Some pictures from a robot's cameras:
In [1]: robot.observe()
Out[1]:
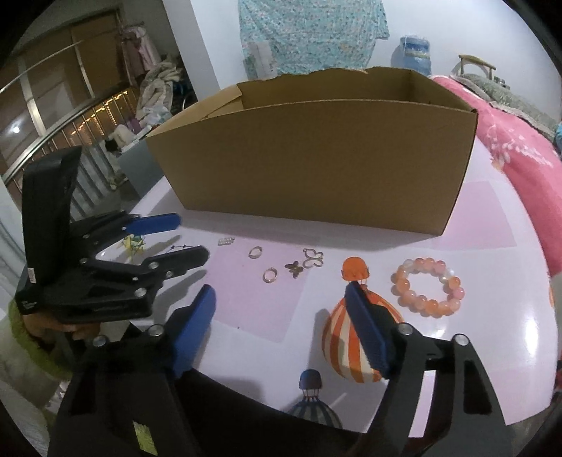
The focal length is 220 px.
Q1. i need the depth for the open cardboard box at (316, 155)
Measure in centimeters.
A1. 13.7cm

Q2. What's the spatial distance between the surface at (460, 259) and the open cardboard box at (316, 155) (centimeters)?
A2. 13.9cm

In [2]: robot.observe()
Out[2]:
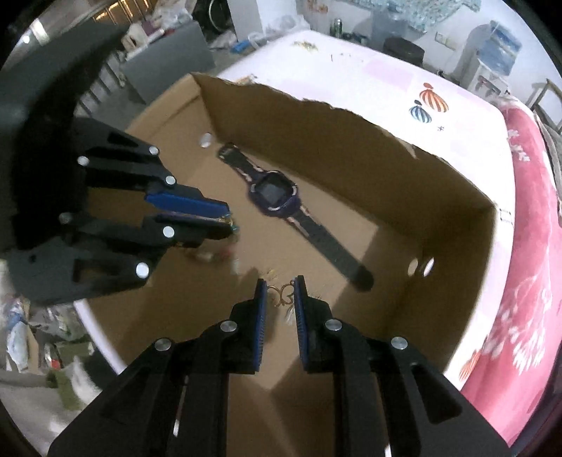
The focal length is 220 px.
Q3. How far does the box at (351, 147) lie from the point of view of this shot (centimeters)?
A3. 14.6cm

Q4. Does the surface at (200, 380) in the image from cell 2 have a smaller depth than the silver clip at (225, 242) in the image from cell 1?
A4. yes

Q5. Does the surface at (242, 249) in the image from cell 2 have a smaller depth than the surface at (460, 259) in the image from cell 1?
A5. no

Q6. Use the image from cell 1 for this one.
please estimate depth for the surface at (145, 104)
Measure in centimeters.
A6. 144.7cm

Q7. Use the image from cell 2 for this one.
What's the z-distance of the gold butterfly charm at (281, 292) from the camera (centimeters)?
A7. 19.9cm

